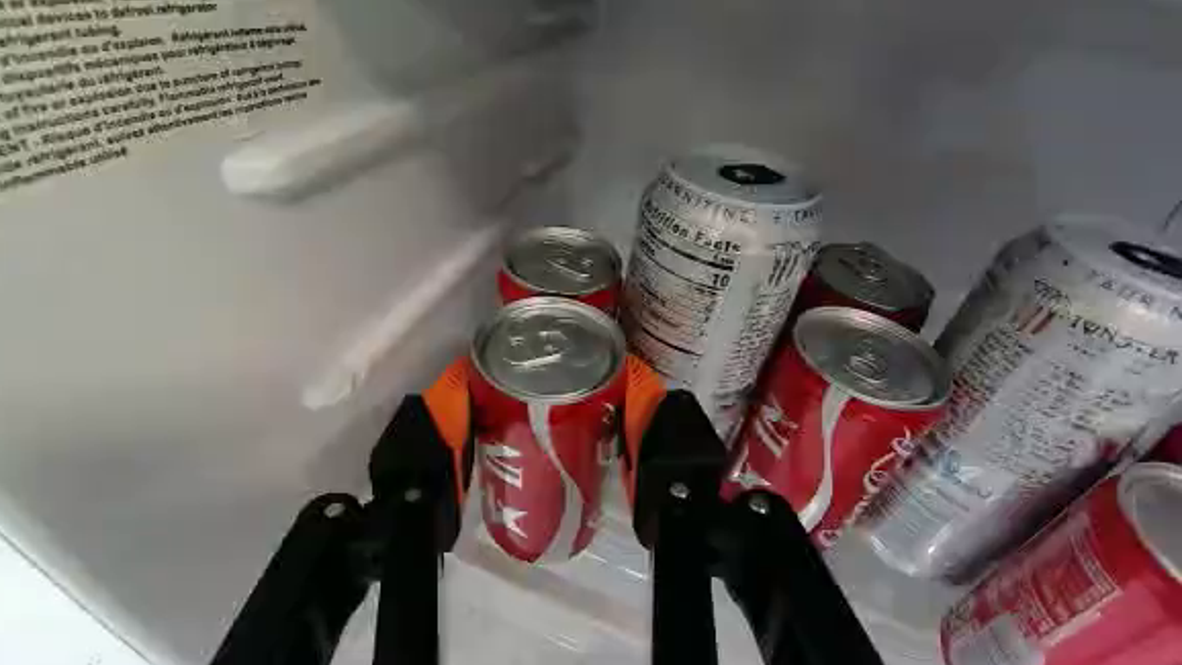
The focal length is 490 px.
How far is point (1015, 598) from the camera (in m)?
0.162
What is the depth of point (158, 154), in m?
0.107
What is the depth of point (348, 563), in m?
0.116
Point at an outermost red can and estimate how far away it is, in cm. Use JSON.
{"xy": [851, 391], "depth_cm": 16.7}
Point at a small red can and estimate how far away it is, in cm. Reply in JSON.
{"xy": [549, 377], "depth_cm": 13.9}
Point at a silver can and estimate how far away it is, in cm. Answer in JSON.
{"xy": [724, 244], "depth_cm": 15.6}
